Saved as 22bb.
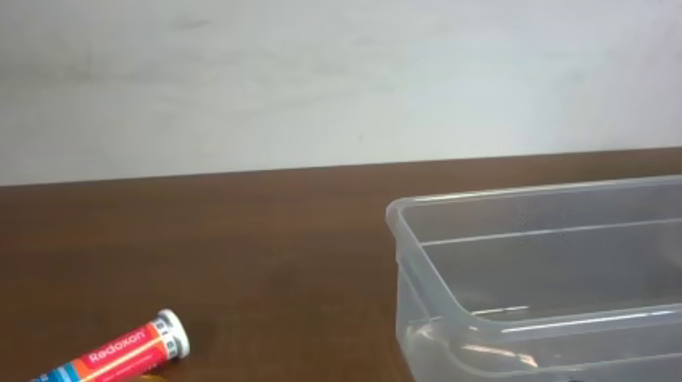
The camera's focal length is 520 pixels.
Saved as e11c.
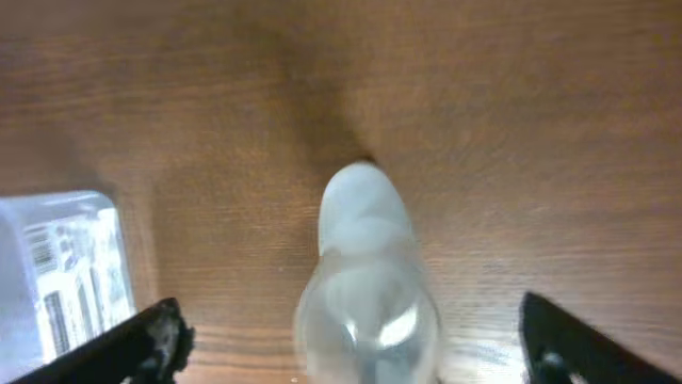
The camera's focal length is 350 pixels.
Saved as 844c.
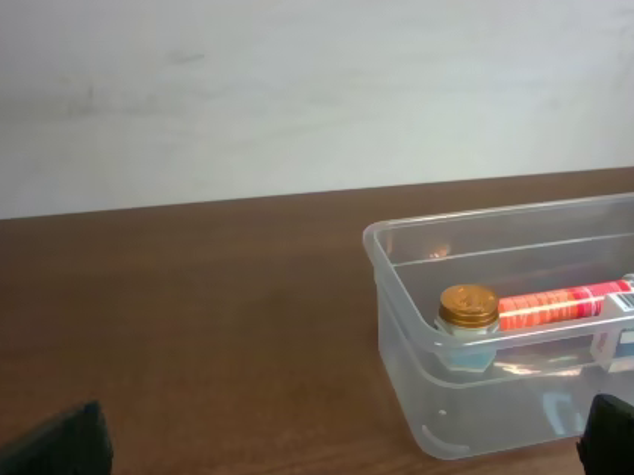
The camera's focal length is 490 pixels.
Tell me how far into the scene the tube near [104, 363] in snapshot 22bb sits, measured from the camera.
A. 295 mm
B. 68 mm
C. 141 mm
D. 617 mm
A
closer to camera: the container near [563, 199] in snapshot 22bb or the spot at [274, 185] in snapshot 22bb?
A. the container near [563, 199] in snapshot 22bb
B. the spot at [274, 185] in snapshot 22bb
A
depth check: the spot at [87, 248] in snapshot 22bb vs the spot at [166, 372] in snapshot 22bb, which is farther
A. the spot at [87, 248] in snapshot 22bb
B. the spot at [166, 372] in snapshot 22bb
A
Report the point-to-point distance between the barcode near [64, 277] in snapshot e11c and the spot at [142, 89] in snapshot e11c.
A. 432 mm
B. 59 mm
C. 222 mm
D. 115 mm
D
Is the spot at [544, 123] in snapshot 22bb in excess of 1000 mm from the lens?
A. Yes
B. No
B
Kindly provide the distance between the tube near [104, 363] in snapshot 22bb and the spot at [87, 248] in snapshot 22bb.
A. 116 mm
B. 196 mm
B
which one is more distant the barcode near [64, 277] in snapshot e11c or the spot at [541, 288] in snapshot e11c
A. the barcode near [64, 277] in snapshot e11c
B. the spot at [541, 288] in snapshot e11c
B
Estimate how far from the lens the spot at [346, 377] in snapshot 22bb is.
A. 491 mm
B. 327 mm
B
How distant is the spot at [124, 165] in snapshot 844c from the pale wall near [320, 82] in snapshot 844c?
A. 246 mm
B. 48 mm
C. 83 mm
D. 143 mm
A
